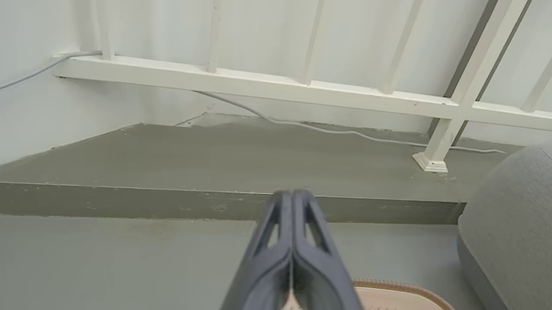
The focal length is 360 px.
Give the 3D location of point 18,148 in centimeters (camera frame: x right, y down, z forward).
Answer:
(-49.1, -1.3, 68.7)

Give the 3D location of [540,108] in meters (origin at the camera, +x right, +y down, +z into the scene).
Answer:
(0.711, -0.125, 0.960)

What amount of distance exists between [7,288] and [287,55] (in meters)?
0.815

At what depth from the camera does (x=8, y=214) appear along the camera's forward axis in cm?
67.1

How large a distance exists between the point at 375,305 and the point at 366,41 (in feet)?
2.446

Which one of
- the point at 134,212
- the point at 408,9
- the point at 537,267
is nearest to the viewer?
the point at 537,267

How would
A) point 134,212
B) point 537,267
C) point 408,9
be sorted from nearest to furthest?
point 537,267, point 134,212, point 408,9

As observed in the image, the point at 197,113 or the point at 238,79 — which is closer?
the point at 238,79

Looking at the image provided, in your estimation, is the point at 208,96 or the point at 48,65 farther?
the point at 208,96

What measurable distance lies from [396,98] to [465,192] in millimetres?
306

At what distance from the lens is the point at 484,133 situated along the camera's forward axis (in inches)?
44.85

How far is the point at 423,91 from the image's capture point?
114.3cm

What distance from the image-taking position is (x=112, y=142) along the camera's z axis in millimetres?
807

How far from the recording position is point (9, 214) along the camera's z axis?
2.204 ft

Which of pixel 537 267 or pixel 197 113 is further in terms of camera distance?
pixel 197 113

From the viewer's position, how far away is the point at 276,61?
102.0cm

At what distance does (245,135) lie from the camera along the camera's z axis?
0.929 m

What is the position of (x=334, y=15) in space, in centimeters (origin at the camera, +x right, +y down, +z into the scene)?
(15.4, -36.5, 97.3)

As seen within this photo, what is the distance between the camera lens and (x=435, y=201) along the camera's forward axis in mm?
836

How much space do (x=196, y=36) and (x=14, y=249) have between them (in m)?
0.607

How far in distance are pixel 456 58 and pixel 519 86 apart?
0.195 metres

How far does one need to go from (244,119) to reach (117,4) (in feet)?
1.357

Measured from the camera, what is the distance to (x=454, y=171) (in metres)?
0.970
